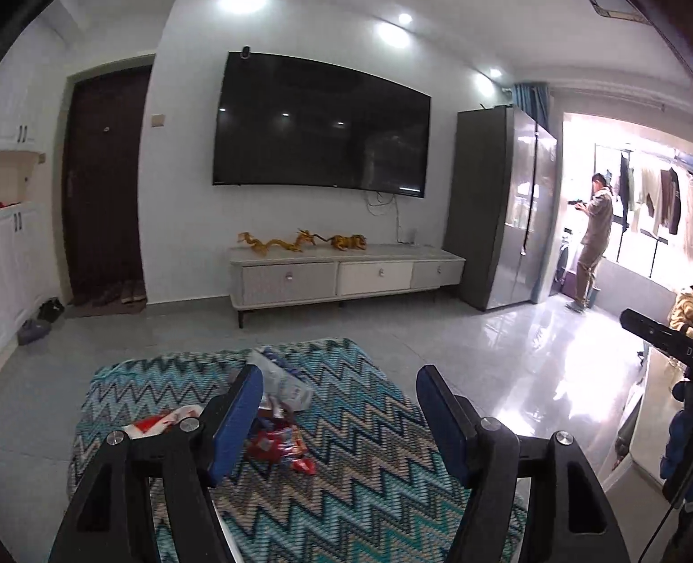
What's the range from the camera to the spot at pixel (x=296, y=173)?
The camera is 1.61 m from the spot at pixel (x=296, y=173).
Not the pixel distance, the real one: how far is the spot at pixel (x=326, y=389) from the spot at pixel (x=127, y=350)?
Roughly 1.35 m.
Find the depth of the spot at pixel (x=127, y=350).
It's about 1.13 m away.
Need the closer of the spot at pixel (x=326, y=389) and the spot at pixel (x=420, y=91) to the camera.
Closer: the spot at pixel (x=326, y=389)
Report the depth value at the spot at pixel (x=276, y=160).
Estimated at 1.52 m.
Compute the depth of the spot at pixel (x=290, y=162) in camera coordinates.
The depth is 1.56 m.
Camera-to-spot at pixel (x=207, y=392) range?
The spot at pixel (x=207, y=392) sits about 0.41 m away.
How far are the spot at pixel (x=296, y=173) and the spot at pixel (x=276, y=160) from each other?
Estimated: 0.16 m.
